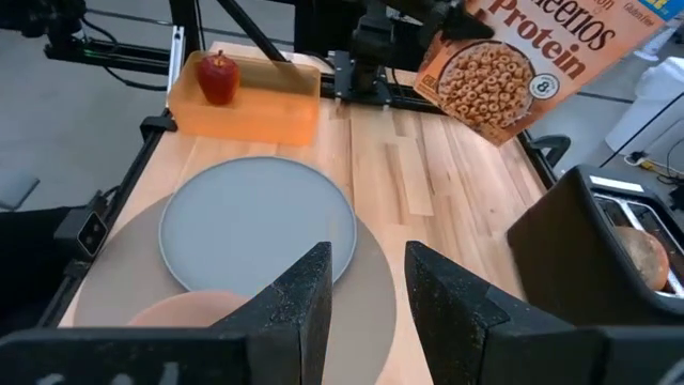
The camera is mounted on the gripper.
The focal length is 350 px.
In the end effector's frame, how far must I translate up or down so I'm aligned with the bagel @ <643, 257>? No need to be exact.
down by 14 cm
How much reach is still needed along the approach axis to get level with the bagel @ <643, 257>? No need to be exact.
23 cm
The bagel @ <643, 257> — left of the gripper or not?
no
